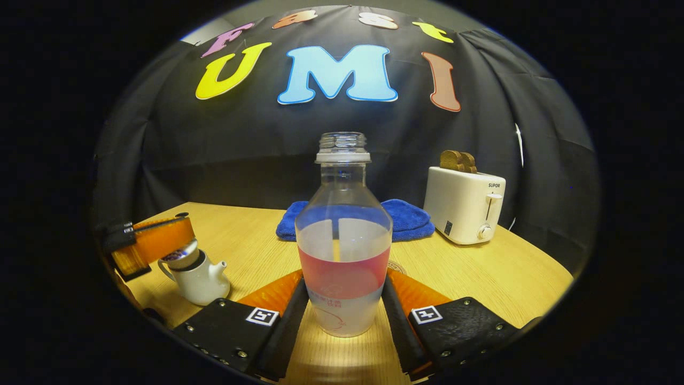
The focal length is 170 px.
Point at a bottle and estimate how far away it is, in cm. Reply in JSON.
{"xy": [343, 222], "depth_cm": 8.0}
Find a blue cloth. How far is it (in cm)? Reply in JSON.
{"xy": [412, 225], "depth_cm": 33.0}
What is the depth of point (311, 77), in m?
0.381
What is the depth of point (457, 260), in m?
0.233
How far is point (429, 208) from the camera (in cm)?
40.3
